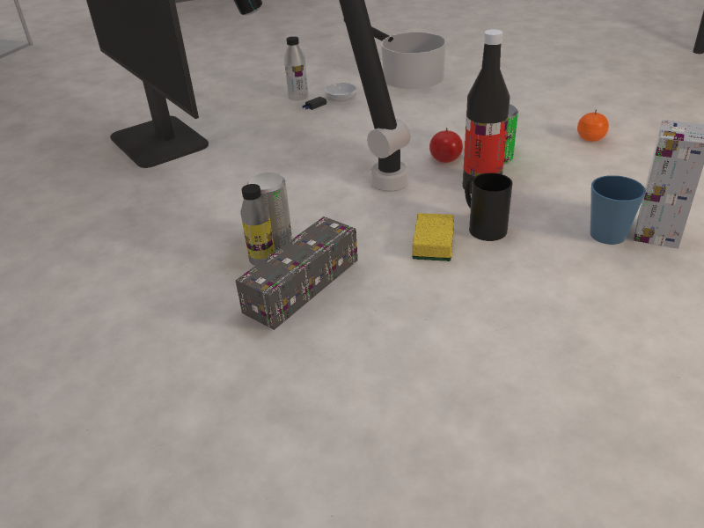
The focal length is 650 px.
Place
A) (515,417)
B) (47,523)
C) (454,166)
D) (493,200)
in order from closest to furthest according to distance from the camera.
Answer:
1. (47,523)
2. (515,417)
3. (493,200)
4. (454,166)

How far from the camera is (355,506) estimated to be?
0.74m

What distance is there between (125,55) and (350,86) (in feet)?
1.83

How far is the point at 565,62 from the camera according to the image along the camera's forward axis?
1808 mm

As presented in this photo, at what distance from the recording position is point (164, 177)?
1392mm

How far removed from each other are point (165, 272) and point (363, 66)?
51.1 cm

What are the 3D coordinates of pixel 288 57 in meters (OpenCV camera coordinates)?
(-0.159, -0.515, 1.627)

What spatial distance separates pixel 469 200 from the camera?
3.893 ft

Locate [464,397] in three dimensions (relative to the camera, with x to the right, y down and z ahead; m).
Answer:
(0.148, 0.176, 0.861)

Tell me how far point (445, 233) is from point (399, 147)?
23.4 cm

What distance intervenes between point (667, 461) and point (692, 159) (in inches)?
19.01

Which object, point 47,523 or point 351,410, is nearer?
point 47,523

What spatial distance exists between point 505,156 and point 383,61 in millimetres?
549

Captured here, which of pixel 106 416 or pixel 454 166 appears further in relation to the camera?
pixel 454 166

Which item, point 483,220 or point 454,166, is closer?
point 483,220

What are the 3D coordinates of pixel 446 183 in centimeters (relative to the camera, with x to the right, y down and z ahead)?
(19.0, -16.2, 130.9)

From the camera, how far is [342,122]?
156.6 cm

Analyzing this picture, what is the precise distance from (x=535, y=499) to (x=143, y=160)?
3.564ft

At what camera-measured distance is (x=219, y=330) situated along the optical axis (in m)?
0.99

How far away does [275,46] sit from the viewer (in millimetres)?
2046

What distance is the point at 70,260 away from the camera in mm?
1162

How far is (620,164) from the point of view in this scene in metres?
1.33

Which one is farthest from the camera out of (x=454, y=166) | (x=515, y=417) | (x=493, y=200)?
(x=454, y=166)
